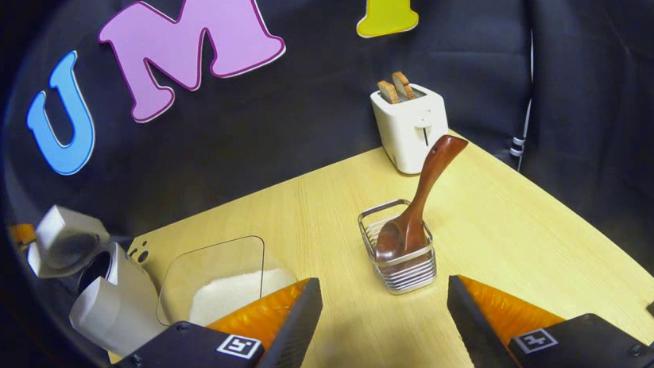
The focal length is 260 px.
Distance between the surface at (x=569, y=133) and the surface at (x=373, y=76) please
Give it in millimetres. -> 525
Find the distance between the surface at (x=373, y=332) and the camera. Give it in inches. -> 10.6
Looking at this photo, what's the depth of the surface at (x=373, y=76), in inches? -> 21.6
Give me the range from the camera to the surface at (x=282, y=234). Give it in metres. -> 0.513
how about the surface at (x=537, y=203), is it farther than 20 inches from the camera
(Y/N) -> N
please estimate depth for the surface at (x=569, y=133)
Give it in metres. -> 0.406
